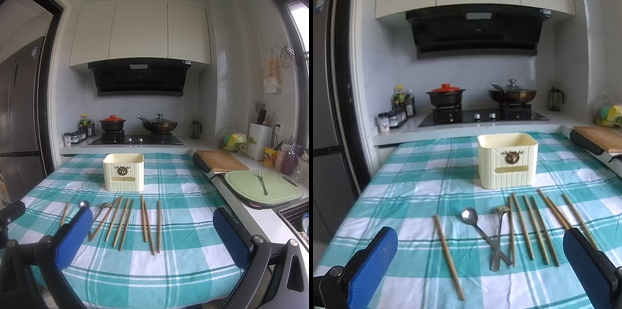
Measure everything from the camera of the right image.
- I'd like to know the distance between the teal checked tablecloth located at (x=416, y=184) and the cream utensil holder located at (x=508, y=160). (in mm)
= 292
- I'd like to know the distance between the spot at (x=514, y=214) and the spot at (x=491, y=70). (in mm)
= 1263
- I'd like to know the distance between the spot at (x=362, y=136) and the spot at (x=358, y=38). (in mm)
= 517
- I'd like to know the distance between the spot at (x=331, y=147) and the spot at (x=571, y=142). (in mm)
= 1286
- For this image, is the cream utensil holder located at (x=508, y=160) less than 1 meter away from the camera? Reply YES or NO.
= YES
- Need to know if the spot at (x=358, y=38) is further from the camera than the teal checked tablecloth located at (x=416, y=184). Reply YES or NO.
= YES
